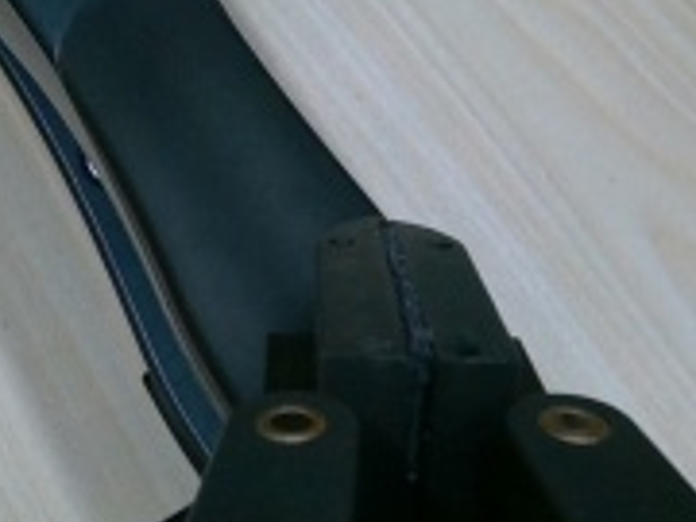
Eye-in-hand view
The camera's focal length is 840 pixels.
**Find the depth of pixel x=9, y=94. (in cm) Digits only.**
21.0

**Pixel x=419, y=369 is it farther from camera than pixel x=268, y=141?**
no

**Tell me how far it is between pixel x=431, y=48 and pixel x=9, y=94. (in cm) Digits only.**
11.1

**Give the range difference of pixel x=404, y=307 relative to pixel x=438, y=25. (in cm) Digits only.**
-13.3

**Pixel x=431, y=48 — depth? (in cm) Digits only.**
22.5

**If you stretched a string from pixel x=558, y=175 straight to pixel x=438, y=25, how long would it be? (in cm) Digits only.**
5.3

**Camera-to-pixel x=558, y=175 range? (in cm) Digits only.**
21.5

